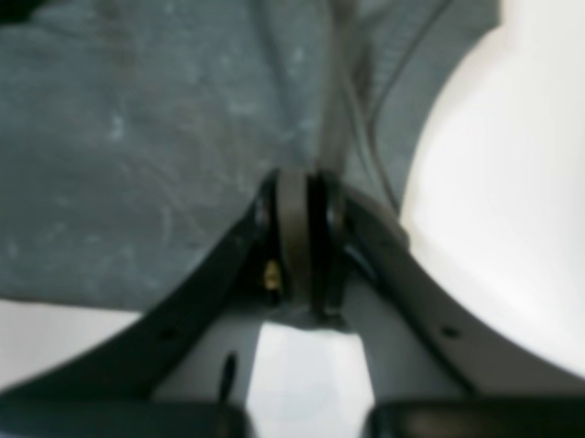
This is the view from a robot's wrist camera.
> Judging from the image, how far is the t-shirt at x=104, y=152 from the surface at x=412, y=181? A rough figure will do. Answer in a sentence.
I'd say 115 mm.
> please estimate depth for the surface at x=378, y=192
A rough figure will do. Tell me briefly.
Depth: 116 mm.
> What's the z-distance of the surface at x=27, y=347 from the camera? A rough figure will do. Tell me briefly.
Roughly 146 mm from the viewpoint.
